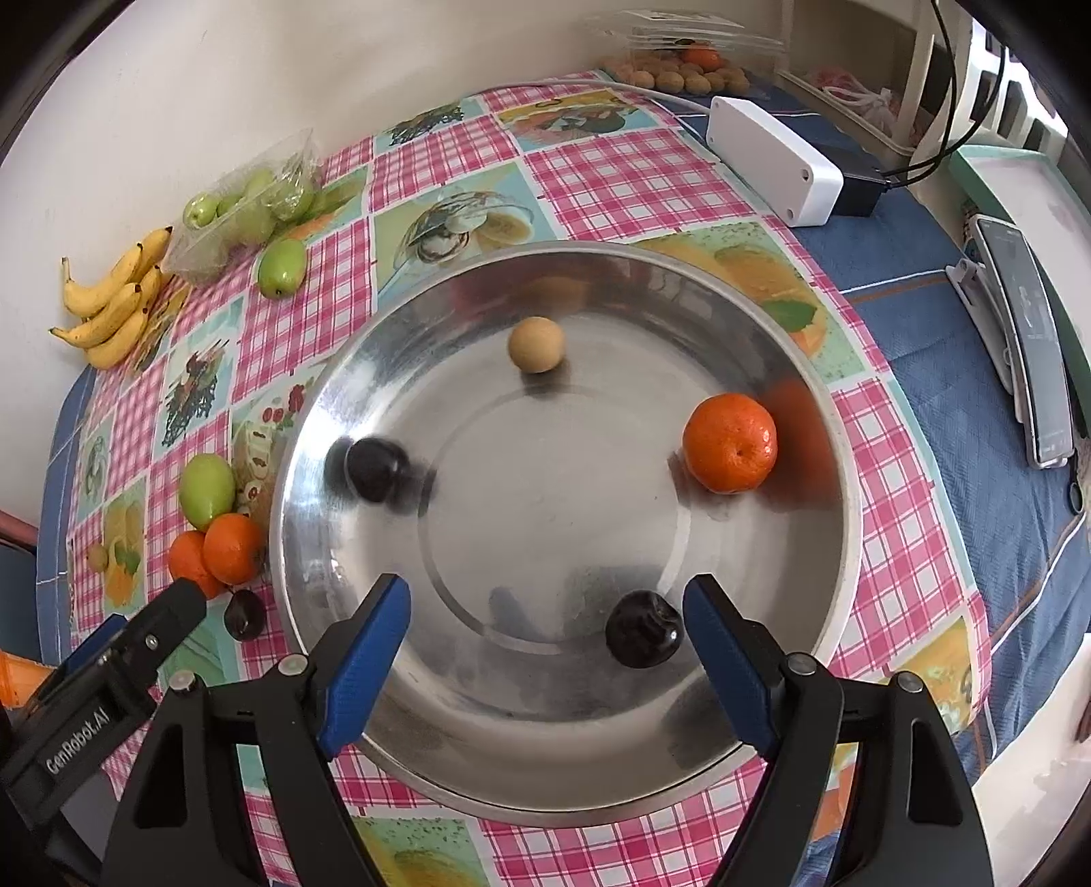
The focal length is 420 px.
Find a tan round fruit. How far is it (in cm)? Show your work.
Position in the image: (536, 344)
Endpoints: (536, 316), (536, 374)
Size in pixels = 374 − 316 = 58 px
Real size ≈ 2.6 cm
Distance from the camera = focal length × real size / size in pixels = 420 × 2.6 / 58 = 18.8 cm
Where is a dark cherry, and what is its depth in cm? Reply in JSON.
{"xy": [643, 629], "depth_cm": 12.9}
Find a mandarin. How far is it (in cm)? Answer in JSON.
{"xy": [729, 442], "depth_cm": 13.5}
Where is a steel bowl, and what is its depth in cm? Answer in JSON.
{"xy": [846, 518], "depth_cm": 11.5}
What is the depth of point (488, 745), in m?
0.135
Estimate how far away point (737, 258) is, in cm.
19.2
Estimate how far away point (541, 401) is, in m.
0.184
